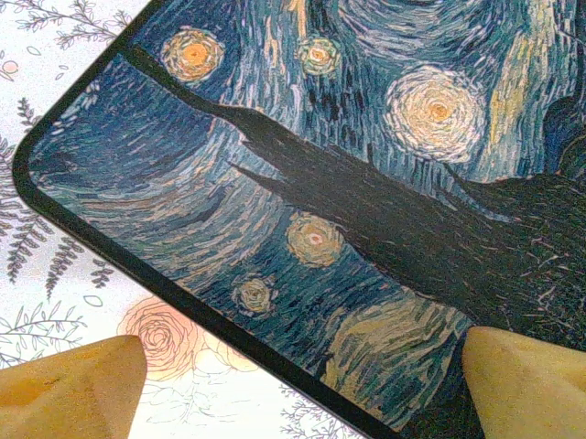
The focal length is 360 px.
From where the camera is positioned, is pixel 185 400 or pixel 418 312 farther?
pixel 185 400

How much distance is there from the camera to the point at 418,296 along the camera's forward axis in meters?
0.10

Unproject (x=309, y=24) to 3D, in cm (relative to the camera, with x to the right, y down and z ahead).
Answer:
(0.4, -6.3, 11.5)

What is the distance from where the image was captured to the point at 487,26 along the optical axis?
11.3 cm

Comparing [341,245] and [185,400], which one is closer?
[341,245]

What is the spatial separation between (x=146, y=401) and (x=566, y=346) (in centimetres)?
16.3

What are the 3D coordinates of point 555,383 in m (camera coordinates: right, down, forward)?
(0.049, 0.031, 0.066)

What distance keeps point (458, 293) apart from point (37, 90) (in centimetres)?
21.7

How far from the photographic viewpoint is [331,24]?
0.12 m

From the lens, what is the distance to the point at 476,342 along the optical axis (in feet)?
0.29

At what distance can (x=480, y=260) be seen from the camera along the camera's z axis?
10.1 cm

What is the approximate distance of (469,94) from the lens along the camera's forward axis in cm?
11.0

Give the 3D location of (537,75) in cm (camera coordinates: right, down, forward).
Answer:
(7.6, -4.5, 11.1)

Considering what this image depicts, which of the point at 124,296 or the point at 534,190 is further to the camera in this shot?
the point at 124,296

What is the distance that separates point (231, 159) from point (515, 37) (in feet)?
0.32

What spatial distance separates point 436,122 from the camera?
108mm

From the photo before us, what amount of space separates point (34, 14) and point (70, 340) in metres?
0.17

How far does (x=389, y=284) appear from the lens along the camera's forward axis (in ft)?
0.31

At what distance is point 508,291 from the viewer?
3.92 inches

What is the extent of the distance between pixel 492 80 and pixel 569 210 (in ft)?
0.15

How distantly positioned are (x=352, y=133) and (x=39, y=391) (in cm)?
9.4
